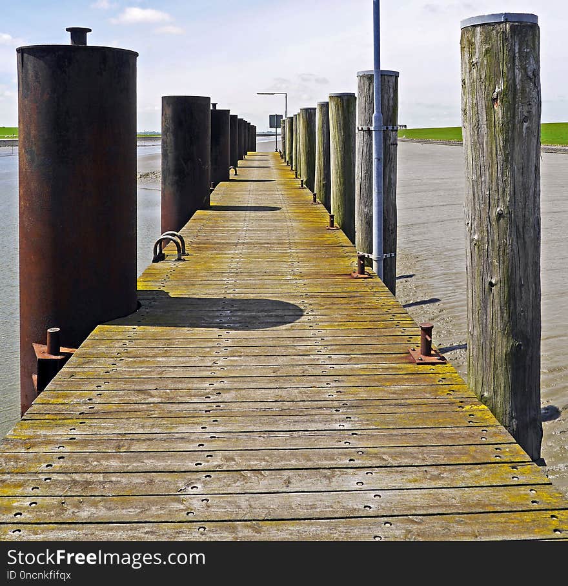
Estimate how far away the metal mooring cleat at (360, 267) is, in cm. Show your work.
Opposite edges: (361, 253), (361, 278)
Physical size ≈ 22.5 cm
Size in the image = 278 - 253 = 25 px
Focal length ≈ 810 px
Depth = focal length × physical size / size in the image = 810 × 22.5 / 25 = 729.0 cm
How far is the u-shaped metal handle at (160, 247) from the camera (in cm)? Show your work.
Opposite edges: (153, 249), (181, 249)
Physical size ≈ 27.7 cm
Size in the image = 181 - 153 = 28 px
Depth = focal length × physical size / size in the image = 810 × 27.7 / 28 = 801.3 cm
